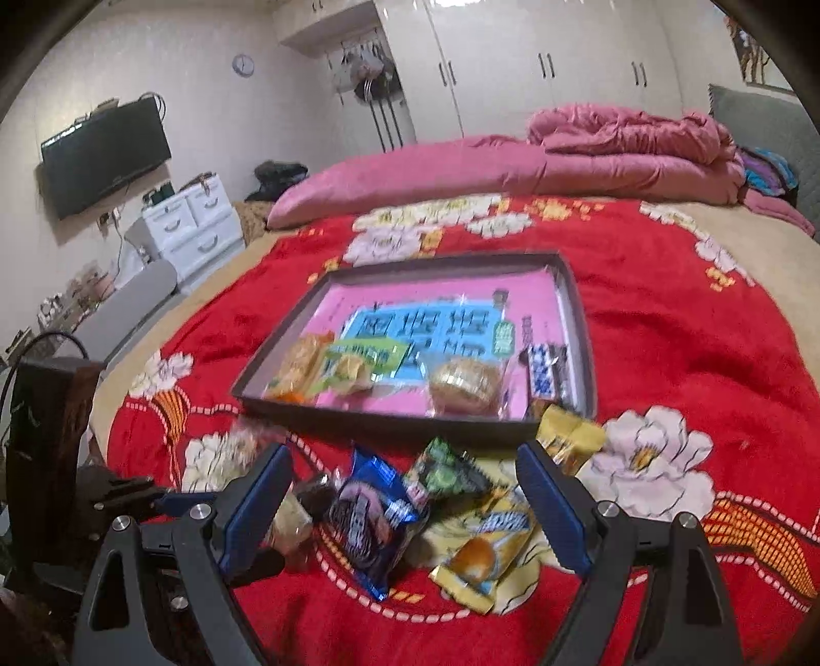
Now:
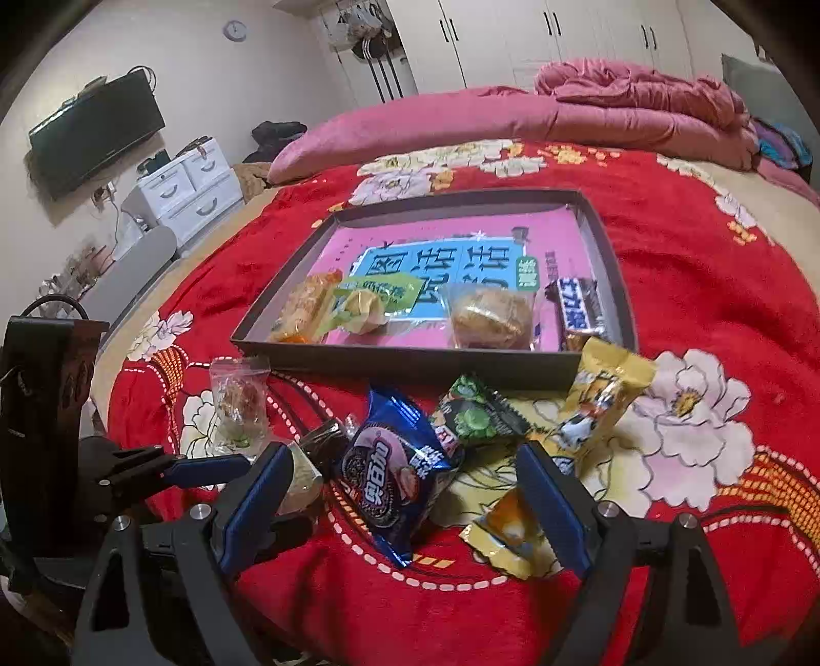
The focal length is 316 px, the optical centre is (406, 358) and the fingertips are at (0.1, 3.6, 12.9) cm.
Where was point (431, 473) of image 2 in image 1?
[402, 524]
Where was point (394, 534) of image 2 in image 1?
[373, 572]
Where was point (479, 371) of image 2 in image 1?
[450, 434]
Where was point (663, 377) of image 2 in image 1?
[623, 435]
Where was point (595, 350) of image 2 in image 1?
[552, 418]
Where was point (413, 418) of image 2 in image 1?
[388, 477]
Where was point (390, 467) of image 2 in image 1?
[369, 517]
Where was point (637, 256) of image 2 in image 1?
[610, 316]
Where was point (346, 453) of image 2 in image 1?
[333, 503]
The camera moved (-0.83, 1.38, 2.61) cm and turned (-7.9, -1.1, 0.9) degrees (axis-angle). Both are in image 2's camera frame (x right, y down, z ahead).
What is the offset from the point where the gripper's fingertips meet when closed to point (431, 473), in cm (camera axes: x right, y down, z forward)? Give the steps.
Match in image 1: (402, 524)
Lens distortion: large, but it has little effect on this depth
Corrected for the turn = (402, 524) rotated by (7.9, 1.1, -0.9) degrees = (410, 472)
Disparity in x = 410 - 431 = -21 px
Pixels from centre = 410 - 406 = 4 px
Depth = (focal length * move right - pixels from centre * move ahead) / disparity = (316 * (-0.83) - 4 * 2.61) / (-21) = (-262.28 - 10.44) / (-21) = -272.72 / (-21) = 13.0 cm
Right of the camera ~ 1.1 cm
Down from the camera ~ 5.0 cm
Offset = (right, down, depth) - fingertips = (1.1, 5.0, 13.0) - (0.1, 3.6, 12.9) = (1.0, 1.4, 0.1) cm
Between the fingers? maybe
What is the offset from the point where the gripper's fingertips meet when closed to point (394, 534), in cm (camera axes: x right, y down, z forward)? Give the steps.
Match in image 1: (373, 572)
Lens distortion: too large to triangulate
Estimated depth ~ 13.1 cm
Right of the camera ~ -0.5 cm
Down from the camera ~ 8.2 cm
Offset = (right, down, depth) - fingertips = (-0.5, 8.2, 13.1) - (0.1, 3.6, 12.9) = (-0.6, 4.6, 0.2) cm
Between the fingers? no
